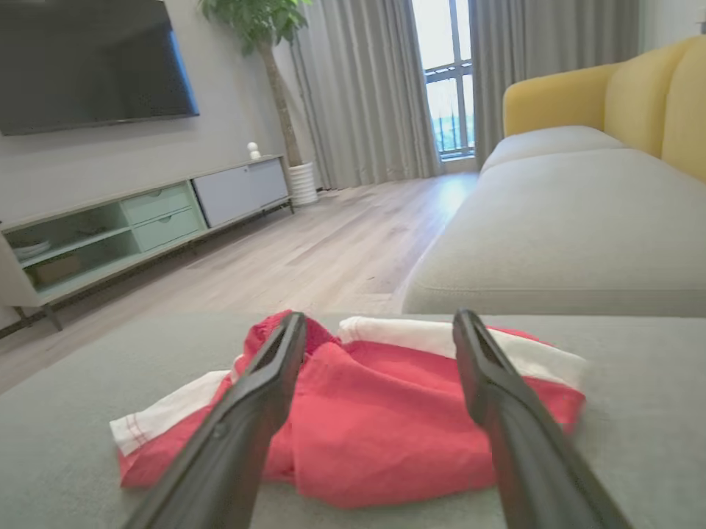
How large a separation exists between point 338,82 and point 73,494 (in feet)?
13.047

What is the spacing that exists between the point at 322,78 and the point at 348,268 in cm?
281.6

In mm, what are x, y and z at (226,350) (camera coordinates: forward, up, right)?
(402, -95, -140)

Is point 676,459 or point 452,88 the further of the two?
point 452,88

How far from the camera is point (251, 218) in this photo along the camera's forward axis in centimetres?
332.3

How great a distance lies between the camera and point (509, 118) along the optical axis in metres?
2.463

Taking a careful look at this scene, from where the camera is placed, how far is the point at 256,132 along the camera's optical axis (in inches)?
131.02

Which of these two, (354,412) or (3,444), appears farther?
(3,444)

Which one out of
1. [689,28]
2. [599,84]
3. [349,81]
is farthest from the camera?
[349,81]

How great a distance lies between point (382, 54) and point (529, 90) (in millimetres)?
1636

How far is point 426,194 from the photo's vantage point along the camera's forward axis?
2870mm

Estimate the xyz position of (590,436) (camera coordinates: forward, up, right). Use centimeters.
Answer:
(19.4, -10.0, 13.8)

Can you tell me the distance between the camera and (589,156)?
1107 mm

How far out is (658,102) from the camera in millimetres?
1182

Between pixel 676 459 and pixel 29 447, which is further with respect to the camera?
pixel 29 447

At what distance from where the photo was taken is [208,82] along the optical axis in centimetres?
290.5

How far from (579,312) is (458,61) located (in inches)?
139.41

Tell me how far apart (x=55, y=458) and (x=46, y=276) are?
6.550ft

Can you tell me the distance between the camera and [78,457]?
28.2 centimetres

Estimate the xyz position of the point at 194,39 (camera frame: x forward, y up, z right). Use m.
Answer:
(2.816, 1.650, -1.159)

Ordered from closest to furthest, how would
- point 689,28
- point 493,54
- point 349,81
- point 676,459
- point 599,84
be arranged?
point 676,459, point 689,28, point 599,84, point 493,54, point 349,81

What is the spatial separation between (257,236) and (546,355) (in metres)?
2.567

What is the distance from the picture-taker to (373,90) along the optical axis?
11.849 feet
